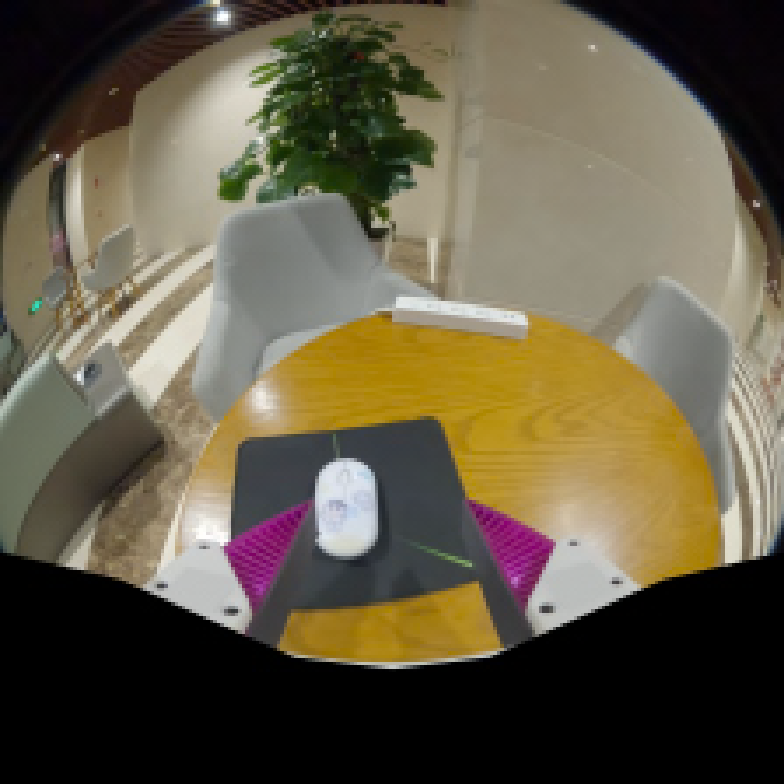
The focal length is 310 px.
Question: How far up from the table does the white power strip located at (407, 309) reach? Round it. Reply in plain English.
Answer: The white power strip located at (407, 309) rises 3 cm from the table.

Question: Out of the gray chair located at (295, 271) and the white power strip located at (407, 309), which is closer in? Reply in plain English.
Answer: Measured from the camera, the closer of the gray chair located at (295, 271) and the white power strip located at (407, 309) is the white power strip.

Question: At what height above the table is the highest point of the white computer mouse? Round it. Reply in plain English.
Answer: The top of the white computer mouse is 3 cm above the table.

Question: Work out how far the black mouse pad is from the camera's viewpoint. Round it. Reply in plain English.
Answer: The black mouse pad appears at a camera distance of 26 cm.

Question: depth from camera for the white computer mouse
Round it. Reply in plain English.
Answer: The white computer mouse has a depth from the camera of 27 cm.

